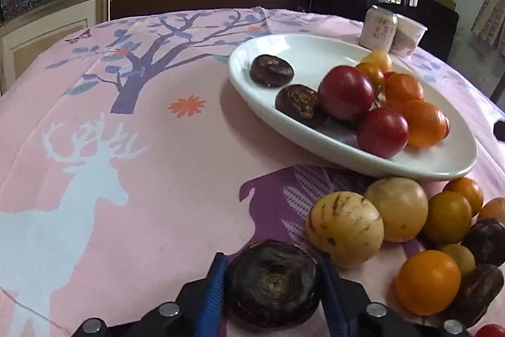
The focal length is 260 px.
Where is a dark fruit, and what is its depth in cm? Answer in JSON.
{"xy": [271, 291], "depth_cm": 10.5}
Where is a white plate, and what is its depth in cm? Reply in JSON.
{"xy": [309, 54], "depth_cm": 29.6}
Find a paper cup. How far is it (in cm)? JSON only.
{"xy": [409, 33], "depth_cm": 39.7}
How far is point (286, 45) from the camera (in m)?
0.28
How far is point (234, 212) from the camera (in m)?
0.15
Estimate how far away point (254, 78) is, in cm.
23.0
